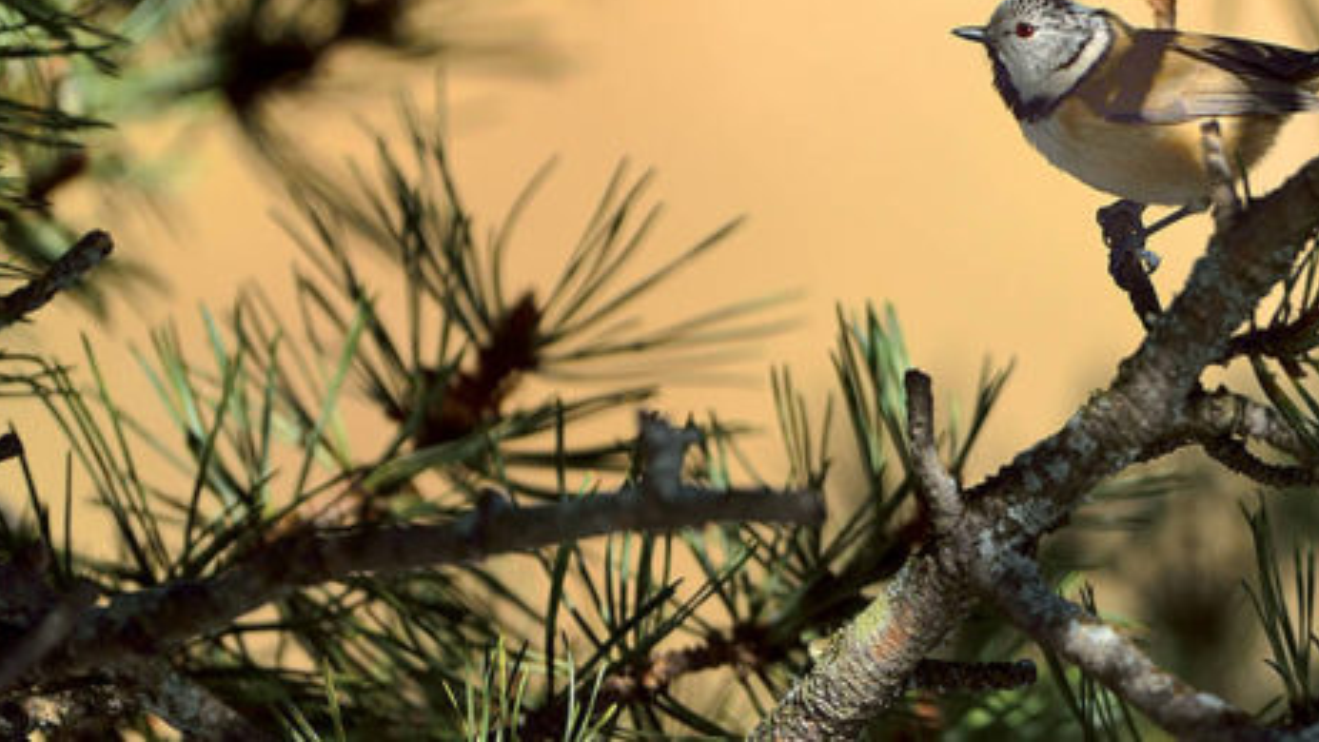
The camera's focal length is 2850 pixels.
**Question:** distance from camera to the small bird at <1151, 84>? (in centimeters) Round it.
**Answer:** Estimated at 69 cm.

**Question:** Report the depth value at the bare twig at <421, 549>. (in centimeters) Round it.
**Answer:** Looks like 53 cm.

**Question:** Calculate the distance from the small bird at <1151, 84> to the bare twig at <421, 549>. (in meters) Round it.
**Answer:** Roughly 0.24 m.

